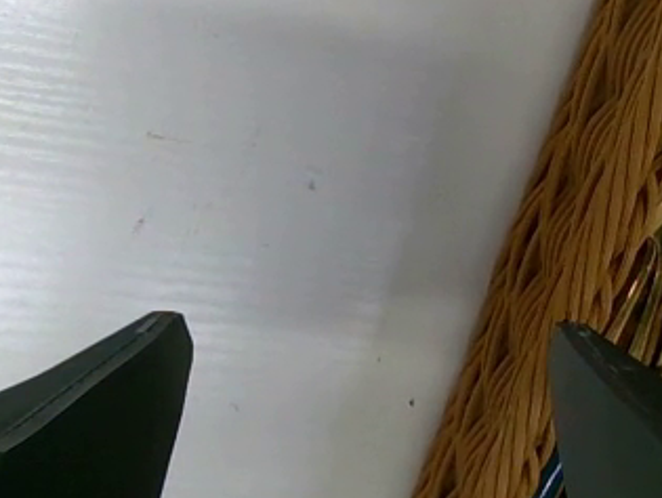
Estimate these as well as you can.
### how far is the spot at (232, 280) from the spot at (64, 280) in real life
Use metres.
0.05 m

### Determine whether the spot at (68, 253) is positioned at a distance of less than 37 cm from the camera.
yes

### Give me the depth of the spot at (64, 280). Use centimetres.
25 cm

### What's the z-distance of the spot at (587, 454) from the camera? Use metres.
0.12 m

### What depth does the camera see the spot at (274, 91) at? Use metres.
0.23 m

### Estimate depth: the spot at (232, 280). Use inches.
10 in

